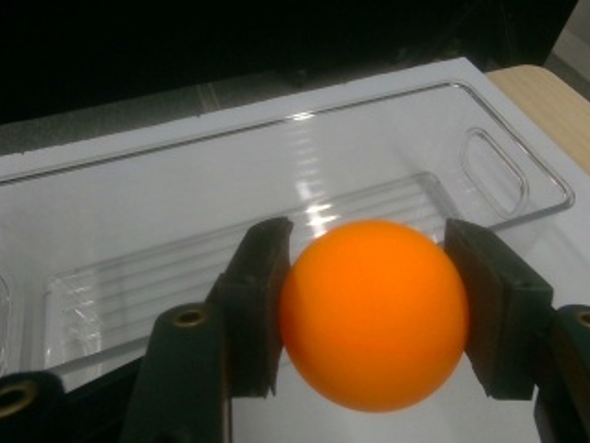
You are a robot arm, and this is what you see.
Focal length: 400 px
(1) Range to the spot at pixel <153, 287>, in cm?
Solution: 23.1 cm
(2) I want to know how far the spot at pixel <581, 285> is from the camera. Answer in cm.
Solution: 22.0 cm
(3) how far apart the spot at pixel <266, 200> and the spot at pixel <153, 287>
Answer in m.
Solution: 0.082 m
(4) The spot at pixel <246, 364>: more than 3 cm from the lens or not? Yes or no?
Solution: yes
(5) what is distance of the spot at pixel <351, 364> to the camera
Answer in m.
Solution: 0.066 m
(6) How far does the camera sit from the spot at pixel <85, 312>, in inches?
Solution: 8.8 in
